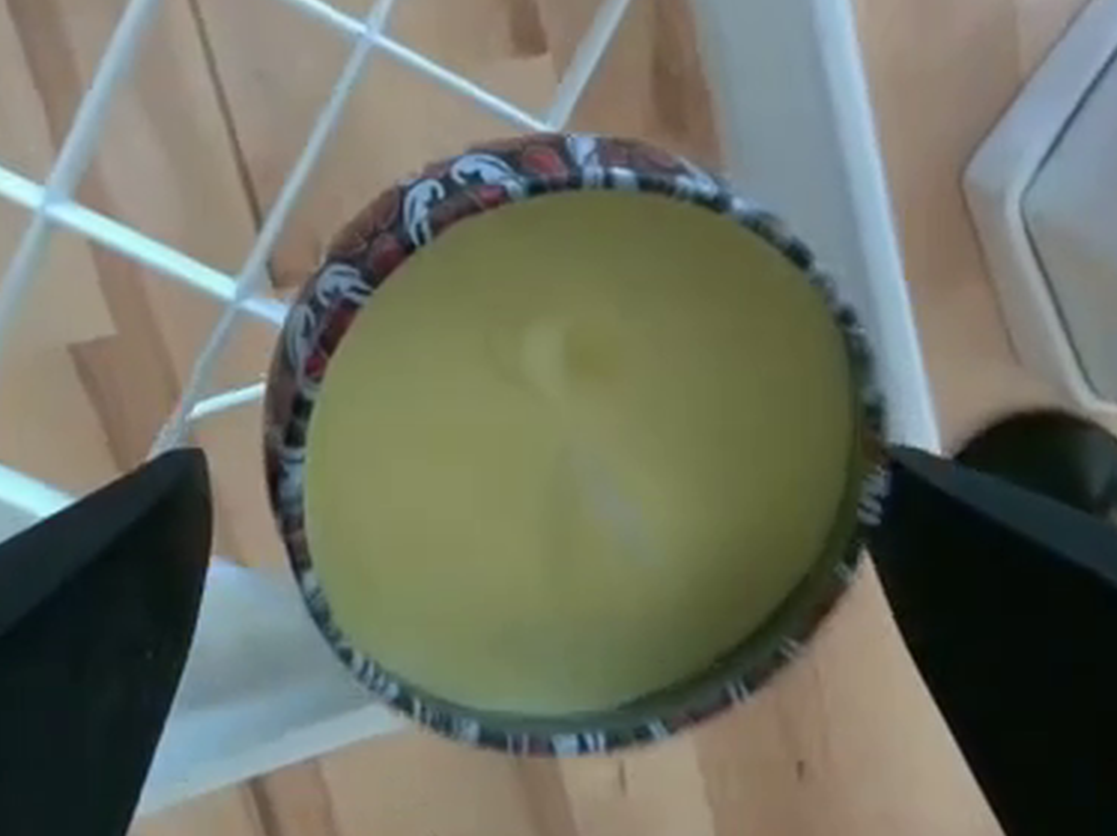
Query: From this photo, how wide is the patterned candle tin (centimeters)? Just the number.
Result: 6.1
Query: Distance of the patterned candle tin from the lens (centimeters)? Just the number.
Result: 10.4
